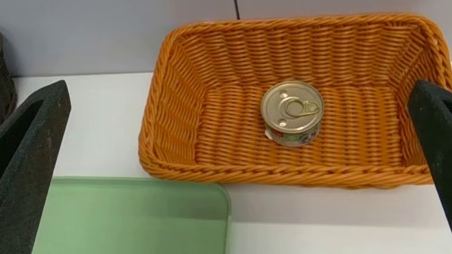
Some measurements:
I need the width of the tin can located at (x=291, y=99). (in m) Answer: I'd put it at 0.063 meters.
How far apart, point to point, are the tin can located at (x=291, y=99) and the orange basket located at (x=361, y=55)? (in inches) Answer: I'd say 3.8 inches.
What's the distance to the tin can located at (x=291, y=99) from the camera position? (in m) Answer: Somewhere near 0.480 meters.
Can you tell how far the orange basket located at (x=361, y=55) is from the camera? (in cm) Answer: The camera is 49.6 centimeters from the orange basket located at (x=361, y=55).
